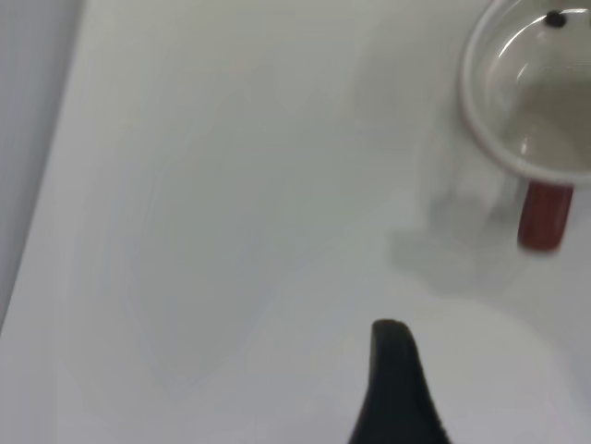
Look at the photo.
(1) What depth does the camera see the surface at x=13, y=67 at? Reply in plain English.
Solution: The camera's distance to the surface at x=13, y=67 comes out to 38.7 cm.
(2) What depth does the camera see the surface at x=5, y=260 at? Reply in plain English.
Solution: The camera's distance to the surface at x=5, y=260 comes out to 42.8 cm.
(3) What depth does the camera see the surface at x=355, y=316 at? Reply in plain English.
Solution: The camera's distance to the surface at x=355, y=316 comes out to 35.1 cm.
